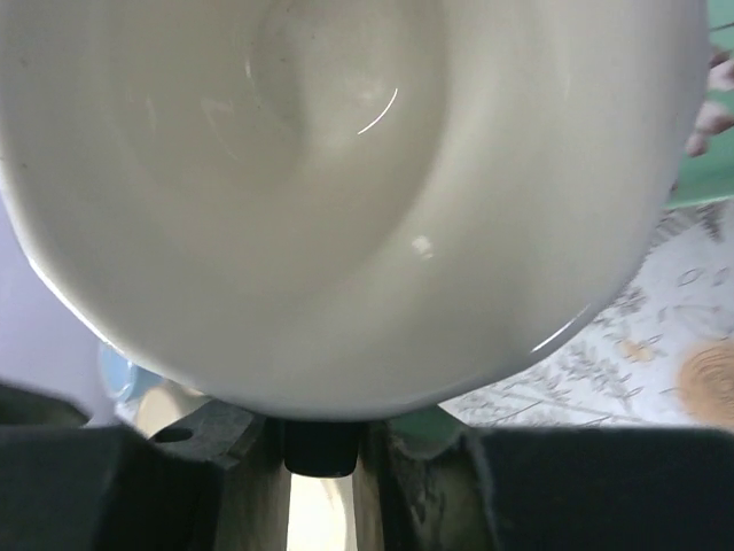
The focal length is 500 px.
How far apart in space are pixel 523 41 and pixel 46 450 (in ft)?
0.295

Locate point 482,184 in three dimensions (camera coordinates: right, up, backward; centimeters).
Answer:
(2.1, 1.7, -9.3)

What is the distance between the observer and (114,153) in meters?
0.084

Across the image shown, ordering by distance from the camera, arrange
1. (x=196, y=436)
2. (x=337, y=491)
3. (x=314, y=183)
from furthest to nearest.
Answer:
1. (x=337, y=491)
2. (x=314, y=183)
3. (x=196, y=436)

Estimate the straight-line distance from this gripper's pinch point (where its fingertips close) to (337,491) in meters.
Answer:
0.202

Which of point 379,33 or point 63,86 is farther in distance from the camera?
point 379,33

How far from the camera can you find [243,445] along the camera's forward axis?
0.227 ft

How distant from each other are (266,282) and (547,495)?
0.226ft

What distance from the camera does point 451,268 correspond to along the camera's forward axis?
0.091 metres

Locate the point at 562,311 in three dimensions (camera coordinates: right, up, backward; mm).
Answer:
(31, -6, -82)

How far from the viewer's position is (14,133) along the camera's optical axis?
0.232 ft

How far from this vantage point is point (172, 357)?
0.259 ft

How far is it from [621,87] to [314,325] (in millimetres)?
62

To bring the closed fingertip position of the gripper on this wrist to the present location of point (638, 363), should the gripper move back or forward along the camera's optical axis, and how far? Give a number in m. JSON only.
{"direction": "forward", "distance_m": 0.137}

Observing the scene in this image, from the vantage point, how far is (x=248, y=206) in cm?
9.9

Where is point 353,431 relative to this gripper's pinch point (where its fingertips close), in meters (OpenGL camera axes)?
(0.011, -0.013, 0.045)

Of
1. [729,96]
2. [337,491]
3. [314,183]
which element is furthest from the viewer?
[337,491]

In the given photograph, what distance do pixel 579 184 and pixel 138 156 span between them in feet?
0.250

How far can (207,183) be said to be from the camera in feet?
0.314

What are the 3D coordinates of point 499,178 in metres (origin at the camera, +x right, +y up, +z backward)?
(0.023, 0.017, -0.091)

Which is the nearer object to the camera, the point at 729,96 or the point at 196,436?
the point at 196,436

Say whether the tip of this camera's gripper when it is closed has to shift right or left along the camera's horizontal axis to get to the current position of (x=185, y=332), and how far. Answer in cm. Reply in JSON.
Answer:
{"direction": "left", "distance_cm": 1.7}

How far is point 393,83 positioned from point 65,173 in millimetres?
66

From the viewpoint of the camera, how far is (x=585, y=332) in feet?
0.998

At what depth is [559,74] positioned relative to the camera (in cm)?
8.3

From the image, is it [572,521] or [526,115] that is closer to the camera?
[572,521]

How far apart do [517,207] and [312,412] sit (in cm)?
5.0
